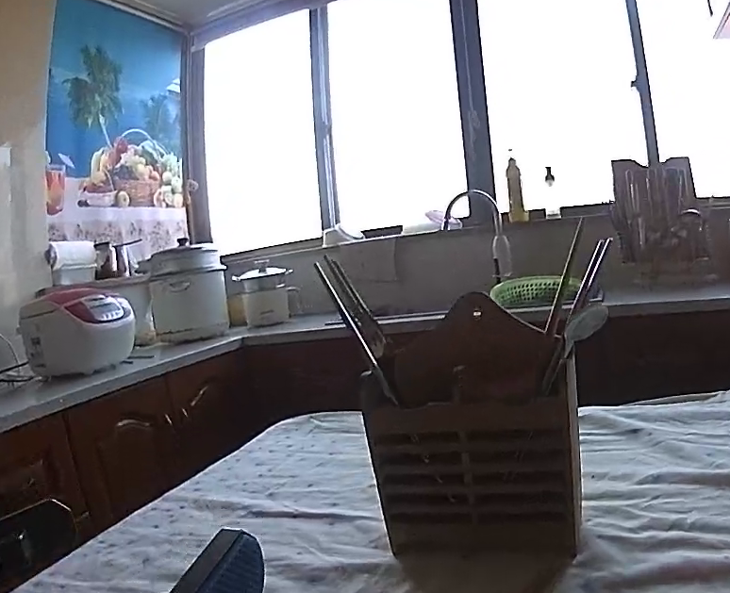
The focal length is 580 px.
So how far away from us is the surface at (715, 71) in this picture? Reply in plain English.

The camera is 1.78 m from the surface at (715, 71).

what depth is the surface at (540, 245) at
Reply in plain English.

1.90 m, roughly.

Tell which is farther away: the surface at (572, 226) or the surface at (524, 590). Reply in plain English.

The surface at (572, 226), by depth.

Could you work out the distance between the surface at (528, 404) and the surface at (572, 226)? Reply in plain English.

Around 1.65 m.

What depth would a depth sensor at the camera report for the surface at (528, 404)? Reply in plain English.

Roughly 0.36 m from the viewpoint.

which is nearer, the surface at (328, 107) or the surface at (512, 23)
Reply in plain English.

Should be the surface at (512, 23).

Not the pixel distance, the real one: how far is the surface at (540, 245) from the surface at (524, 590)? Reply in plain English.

It comes to 1.69 m.

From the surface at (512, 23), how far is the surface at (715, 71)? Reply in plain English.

About 0.81 m.

